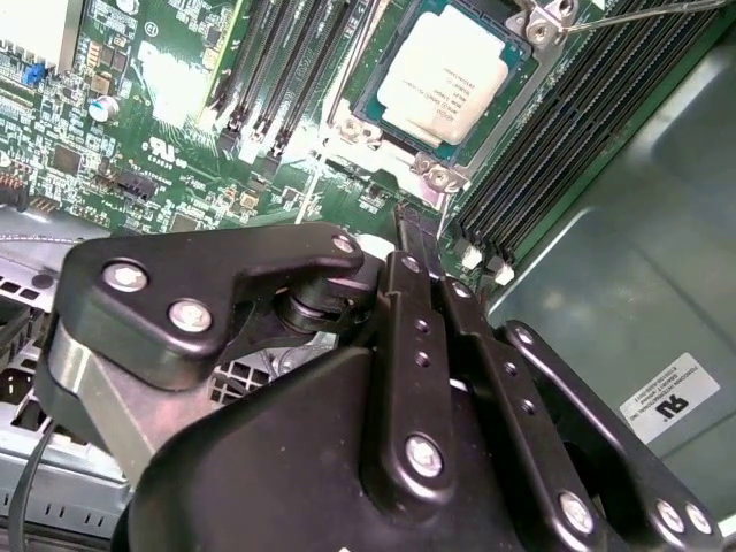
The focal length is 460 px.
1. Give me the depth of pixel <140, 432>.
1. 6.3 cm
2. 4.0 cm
1. 6.3 cm
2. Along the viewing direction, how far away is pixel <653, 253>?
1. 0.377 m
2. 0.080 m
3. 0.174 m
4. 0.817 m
3. 0.174 m
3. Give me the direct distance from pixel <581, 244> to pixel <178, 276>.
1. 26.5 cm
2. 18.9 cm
2. 18.9 cm
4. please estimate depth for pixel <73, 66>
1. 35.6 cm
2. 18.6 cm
2. 18.6 cm
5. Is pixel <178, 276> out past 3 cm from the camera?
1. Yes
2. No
1. Yes
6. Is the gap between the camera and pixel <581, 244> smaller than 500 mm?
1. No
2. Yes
2. Yes
